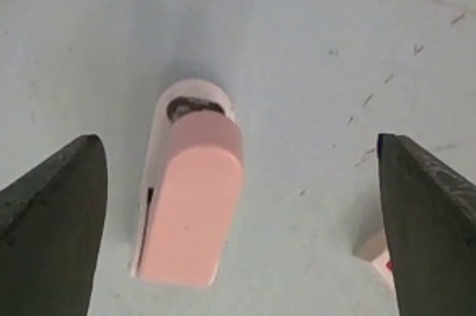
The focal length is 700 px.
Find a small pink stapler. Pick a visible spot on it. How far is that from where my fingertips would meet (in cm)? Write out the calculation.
Where the fingertips would meet: at (240, 153), depth ≈ 14.9 cm
Small pink stapler: at (194, 168), depth ≈ 19.0 cm
Ahead = object depth − fingertip depth = 19.0 − 14.9 = 4.1 cm
Right of the fingertips ≈ -1.3 cm
Down from the fingertips ≈ 0.9 cm
Straight-line distance = √(ahead² + right² + down²) = √(4.1² + (-1.3)² + 0.9²) = 4.4 cm
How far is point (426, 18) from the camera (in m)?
0.257
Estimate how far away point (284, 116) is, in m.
0.249
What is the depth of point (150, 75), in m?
0.240
